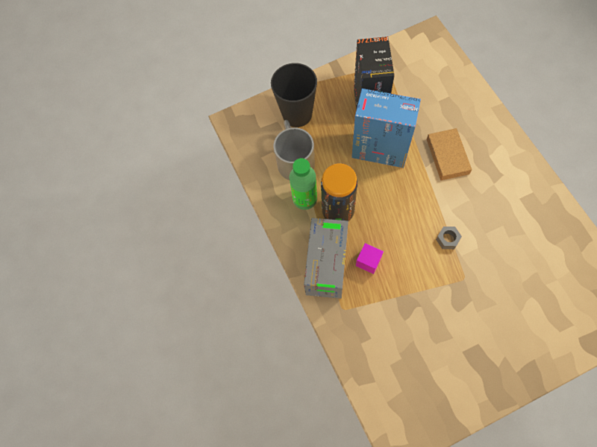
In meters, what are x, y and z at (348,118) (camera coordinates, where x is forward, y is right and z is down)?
(1.112, 0.104, -0.222)

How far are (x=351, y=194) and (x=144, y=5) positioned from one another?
1.92 metres

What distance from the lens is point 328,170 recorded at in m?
0.91

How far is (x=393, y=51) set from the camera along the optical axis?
45.91 inches

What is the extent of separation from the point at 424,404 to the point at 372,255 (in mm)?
272

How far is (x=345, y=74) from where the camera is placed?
3.777 feet

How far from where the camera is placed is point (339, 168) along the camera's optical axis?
2.983ft

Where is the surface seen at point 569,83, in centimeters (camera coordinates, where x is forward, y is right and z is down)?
(211.7, 108.4, -56.4)

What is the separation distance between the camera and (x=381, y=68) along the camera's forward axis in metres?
0.96

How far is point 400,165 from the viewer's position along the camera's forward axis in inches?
41.63

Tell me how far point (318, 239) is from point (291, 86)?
0.35 meters

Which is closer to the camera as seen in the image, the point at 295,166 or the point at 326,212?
the point at 295,166

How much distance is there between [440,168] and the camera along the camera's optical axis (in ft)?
3.39

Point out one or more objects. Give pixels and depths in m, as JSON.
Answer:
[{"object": "block", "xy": [369, 258], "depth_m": 0.962}, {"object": "mug", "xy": [292, 148], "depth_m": 1.089}, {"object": "box", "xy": [384, 127], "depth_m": 0.942}, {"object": "cup", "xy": [295, 89], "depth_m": 1.093}]

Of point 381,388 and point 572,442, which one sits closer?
point 381,388

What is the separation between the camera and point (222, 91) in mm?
2198

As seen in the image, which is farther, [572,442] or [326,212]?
[572,442]

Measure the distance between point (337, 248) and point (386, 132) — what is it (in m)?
0.23
